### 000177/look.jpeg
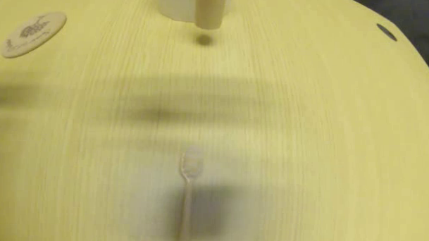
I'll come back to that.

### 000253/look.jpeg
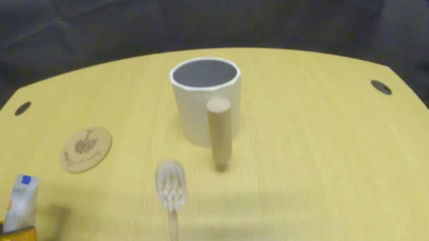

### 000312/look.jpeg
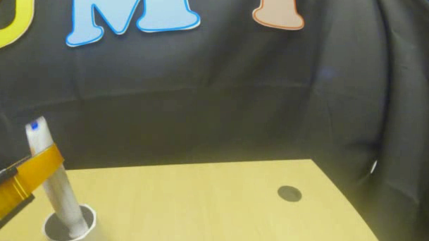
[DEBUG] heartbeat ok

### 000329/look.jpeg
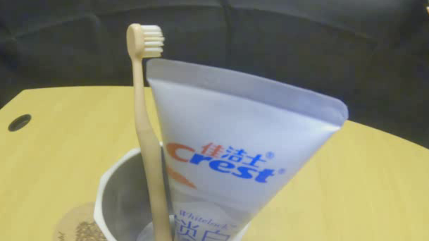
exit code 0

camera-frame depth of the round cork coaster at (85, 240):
17 cm
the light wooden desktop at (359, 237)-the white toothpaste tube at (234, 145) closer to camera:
the white toothpaste tube
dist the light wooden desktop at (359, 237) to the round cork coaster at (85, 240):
33 cm
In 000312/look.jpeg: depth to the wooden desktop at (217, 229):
36 cm
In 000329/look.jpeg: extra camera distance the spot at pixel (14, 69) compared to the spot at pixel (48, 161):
29 cm
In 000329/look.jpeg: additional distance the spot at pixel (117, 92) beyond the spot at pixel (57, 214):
23 cm
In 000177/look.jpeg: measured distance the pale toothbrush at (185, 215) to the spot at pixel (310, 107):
15 cm
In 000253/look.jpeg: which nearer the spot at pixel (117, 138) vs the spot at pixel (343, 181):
the spot at pixel (343, 181)
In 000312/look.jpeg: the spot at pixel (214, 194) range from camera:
46 cm
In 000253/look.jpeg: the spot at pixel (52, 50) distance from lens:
59 cm
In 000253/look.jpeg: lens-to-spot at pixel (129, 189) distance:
25 cm
